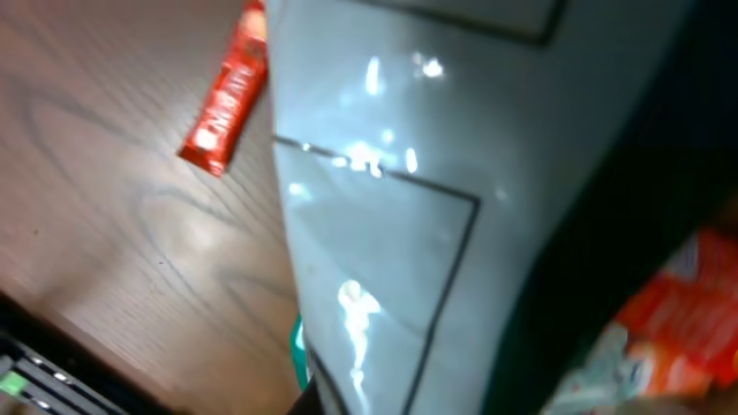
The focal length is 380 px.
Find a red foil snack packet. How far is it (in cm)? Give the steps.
Pixel: (209, 148)
Opposite edges: (216, 78), (257, 97)
Span in pixels = √((257 - 216)² + (97 - 78)²) = 45 px
True span ≈ 3.0 cm
Depth = focal length × true span / span in pixels = 380 × 3.0 / 45 = 25.3 cm
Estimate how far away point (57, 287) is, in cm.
31.4
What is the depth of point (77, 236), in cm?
29.7
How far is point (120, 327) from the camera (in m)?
0.33
